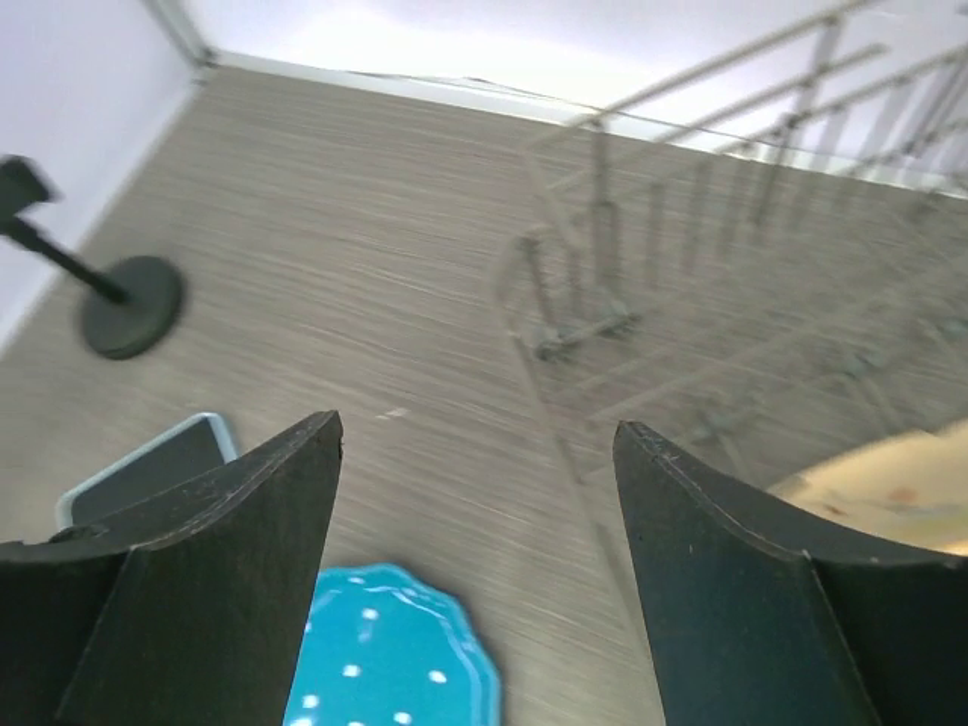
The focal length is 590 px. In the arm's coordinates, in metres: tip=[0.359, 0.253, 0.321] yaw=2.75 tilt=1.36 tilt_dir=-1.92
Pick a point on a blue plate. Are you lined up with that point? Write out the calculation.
Blue plate: at (390, 654)
Where the gripper would land if it went straight down: (569, 584)
Offset right in the picture ~ -0.123 m
Offset up in the picture ~ -0.044 m
Picture right, in the arm's axes = (cos(yaw), sin(yaw)) = (cos(2.75), sin(2.75)) = (-0.924, 0.382)
Picture up, in the arm's axes = (-sin(yaw), cos(yaw)) = (-0.382, -0.924)
Move = offset right * picture right + offset up * picture up = -0.123 * (-0.924, 0.382) + (-0.044) * (-0.382, -0.924) = (0.130, -0.006) m
Goal = tip + move = (0.359, 0.253) + (0.130, -0.006) = (0.489, 0.247) m
Distance to move = sqrt(0.130**2 + (-0.006)**2) = 0.130 m
Lined up (within 0.02 m)? 0.130 >= 0.02, so no
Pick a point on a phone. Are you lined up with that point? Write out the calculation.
Phone: at (189, 449)
Where the gripper would land if it went straight down: (569, 584)
Offset right in the picture ~ -0.310 m
Offset up in the picture ~ 0.109 m
Picture right, in the arm's axes = (cos(yaw), sin(yaw)) = (cos(2.75), sin(2.75)) = (-0.924, 0.382)
Picture up, in the arm's axes = (-sin(yaw), cos(yaw)) = (-0.382, -0.924)
Move = offset right * picture right + offset up * picture up = -0.310 * (-0.924, 0.382) + 0.109 * (-0.382, -0.924) = (0.245, -0.219) m
Goal = tip + move = (0.359, 0.253) + (0.245, -0.219) = (0.604, 0.034) m
Distance to move = sqrt(0.245**2 + (-0.219)**2) = 0.329 m
Lined up (within 0.02 m)? 0.329 >= 0.02, so no
